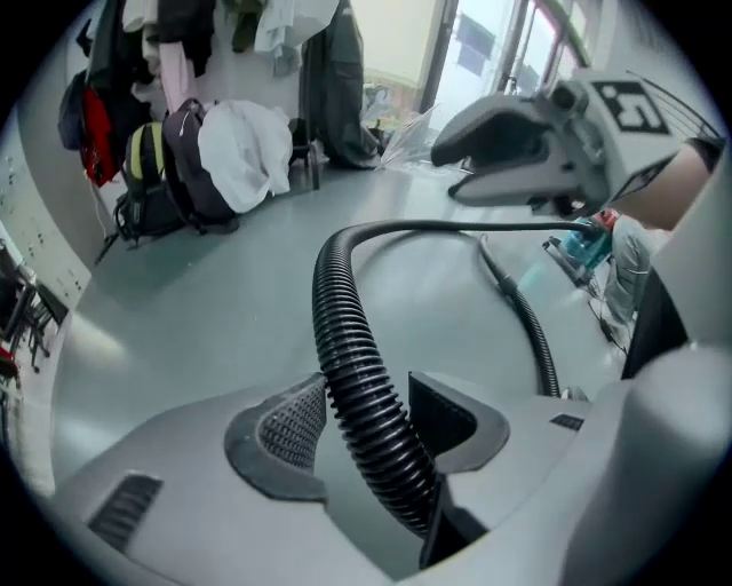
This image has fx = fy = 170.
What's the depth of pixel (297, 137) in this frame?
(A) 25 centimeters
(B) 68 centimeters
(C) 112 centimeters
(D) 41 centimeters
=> B
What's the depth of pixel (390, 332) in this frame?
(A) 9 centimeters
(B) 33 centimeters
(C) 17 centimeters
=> B
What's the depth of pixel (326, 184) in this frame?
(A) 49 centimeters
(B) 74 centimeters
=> B
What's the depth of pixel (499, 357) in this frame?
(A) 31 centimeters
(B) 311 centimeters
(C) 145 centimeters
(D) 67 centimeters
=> A
